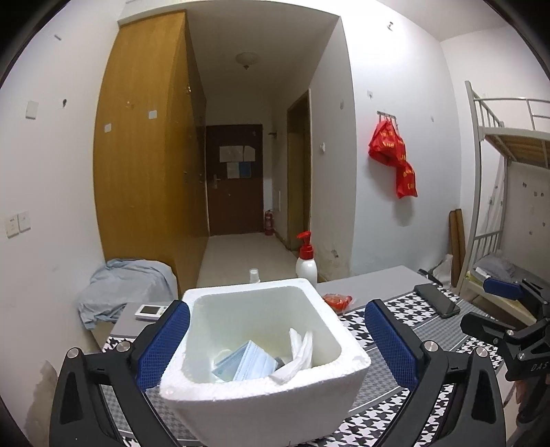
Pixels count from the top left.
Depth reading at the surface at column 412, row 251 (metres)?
1.68 m.
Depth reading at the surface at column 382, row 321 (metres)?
0.09 m.
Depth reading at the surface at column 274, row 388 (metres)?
0.13 m.
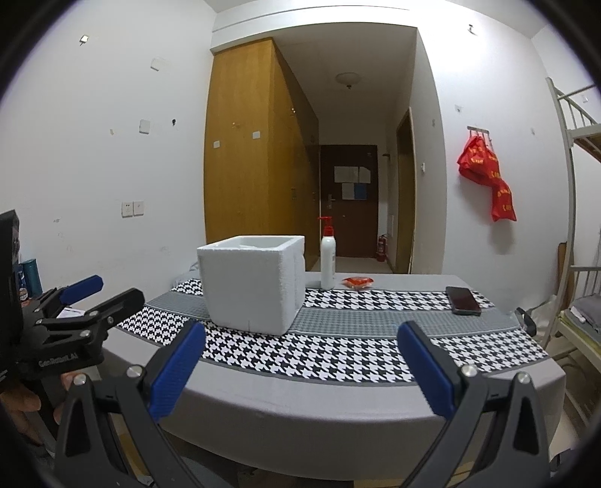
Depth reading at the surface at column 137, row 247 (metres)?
1.13 m.
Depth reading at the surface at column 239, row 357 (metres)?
0.34 m.
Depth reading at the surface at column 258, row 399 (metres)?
0.25 m.
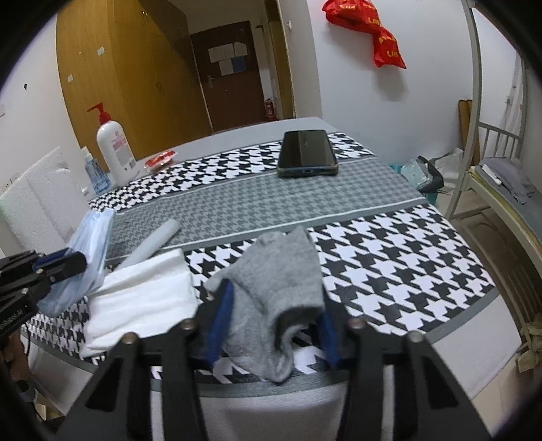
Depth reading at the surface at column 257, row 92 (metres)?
3.10 m.
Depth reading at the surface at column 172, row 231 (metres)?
0.20 m.
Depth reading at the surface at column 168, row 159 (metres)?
0.36 m.
